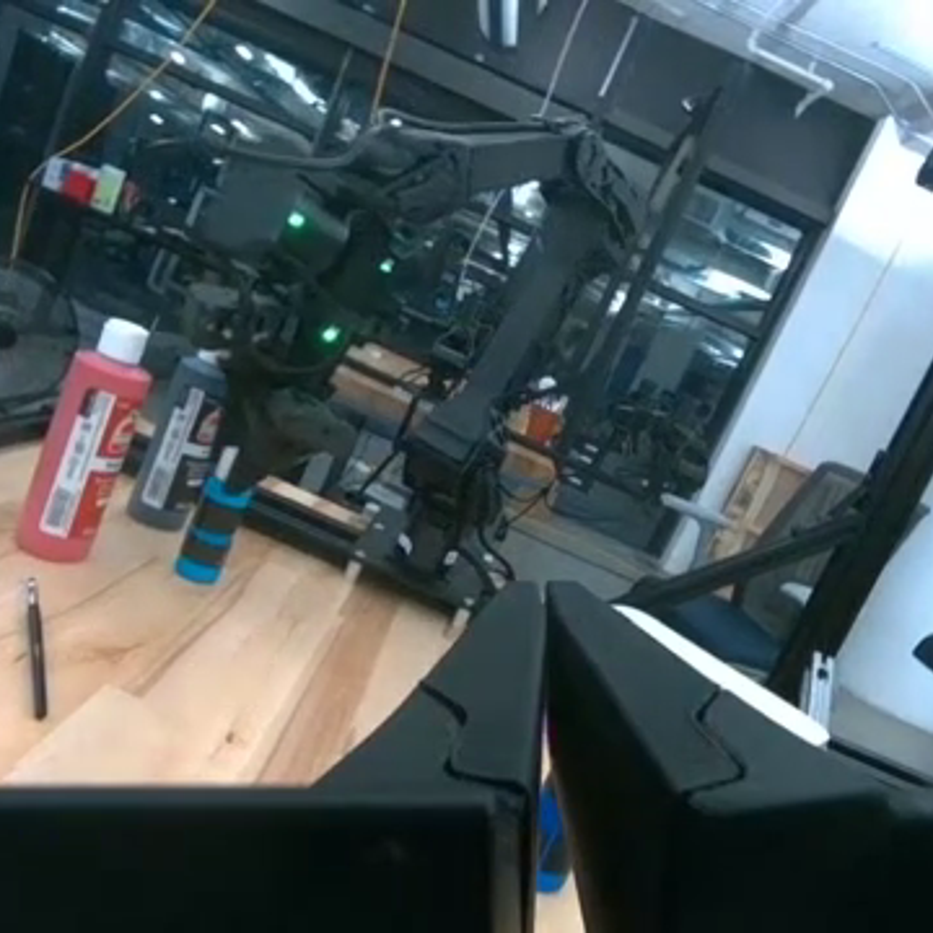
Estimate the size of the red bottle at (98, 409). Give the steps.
Actual size ≈ 16.7 cm
Endpoints: (46, 559), (129, 322)
Size in pixels = √((129 − 46)² + (559 − 322)²) = 251 px
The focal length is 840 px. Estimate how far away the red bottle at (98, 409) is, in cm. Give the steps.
Distance = focal length × actual size / size in pixels = 840 × 16.7 / 251 = 55.9 cm
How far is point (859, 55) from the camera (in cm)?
372.7
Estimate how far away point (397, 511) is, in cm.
83.0
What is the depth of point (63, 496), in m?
0.548
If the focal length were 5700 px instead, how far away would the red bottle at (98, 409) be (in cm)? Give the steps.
Distance = focal length × actual size / size in pixels = 5700 × 16.7 / 251 = 379.2 cm
